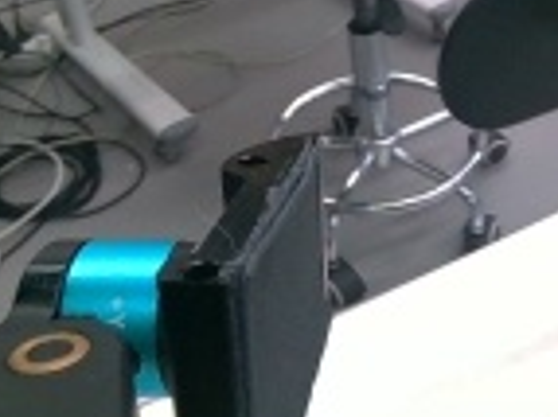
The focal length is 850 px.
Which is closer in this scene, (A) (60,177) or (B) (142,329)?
(B) (142,329)

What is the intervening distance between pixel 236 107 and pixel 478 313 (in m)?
1.275

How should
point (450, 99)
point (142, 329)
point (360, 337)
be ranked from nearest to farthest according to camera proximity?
point (142, 329) < point (450, 99) < point (360, 337)

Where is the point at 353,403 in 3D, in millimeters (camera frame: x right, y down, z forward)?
(27, 68, 299)

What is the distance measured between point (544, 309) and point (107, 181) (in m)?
1.201

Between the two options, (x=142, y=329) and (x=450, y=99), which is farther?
(x=450, y=99)

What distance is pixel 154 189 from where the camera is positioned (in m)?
1.443

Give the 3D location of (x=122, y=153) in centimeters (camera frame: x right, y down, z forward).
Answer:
(-25.5, -9.4, 151.9)

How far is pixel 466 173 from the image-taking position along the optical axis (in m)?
1.323

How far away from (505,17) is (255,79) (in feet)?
5.080

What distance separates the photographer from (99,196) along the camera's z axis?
56.88 inches

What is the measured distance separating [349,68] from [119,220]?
530 mm

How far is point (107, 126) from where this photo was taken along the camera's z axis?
1.580 m

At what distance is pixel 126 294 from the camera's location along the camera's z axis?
8.4 cm

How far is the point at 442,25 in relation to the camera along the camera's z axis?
1.630 metres

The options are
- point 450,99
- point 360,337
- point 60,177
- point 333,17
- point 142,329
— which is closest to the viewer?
point 142,329

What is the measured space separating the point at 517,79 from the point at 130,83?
4.813 feet

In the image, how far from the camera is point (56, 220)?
141.6 cm

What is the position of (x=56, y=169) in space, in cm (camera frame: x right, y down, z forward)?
(-35.8, -6.6, 150.9)

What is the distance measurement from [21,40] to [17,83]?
116 mm

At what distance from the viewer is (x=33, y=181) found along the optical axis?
1495mm

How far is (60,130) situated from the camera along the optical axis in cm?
158.8

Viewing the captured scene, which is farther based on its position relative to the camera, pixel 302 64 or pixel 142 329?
pixel 302 64
